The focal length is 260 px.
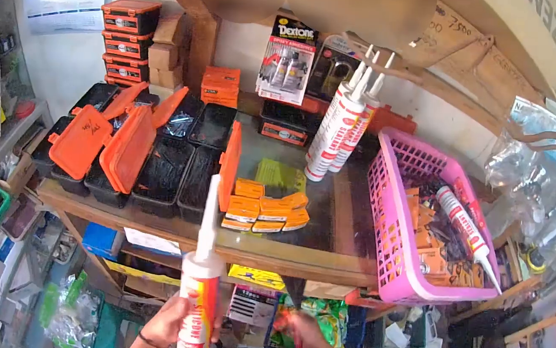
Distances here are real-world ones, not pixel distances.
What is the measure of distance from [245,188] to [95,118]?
12.78 inches

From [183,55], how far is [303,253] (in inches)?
19.66

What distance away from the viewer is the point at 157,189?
1.423ft

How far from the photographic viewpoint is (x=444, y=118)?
2.129 feet

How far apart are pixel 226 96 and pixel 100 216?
38.2 cm

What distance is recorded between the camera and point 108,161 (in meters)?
0.32

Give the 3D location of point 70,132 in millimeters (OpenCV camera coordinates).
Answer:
(-363, -78, 350)

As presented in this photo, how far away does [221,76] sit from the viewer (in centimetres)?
57.1

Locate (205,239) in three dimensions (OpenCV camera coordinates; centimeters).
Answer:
(-8.4, 7.7, 29.0)

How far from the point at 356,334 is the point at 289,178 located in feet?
2.05

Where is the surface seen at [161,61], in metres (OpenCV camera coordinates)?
(-0.252, -0.255, 0.502)

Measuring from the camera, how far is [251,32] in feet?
1.73

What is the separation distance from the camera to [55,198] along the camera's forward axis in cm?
39.7

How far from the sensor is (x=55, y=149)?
0.31 metres

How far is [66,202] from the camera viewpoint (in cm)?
40.5

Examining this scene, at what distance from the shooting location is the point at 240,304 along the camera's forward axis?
2.609 ft

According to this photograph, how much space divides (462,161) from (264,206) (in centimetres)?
68.8
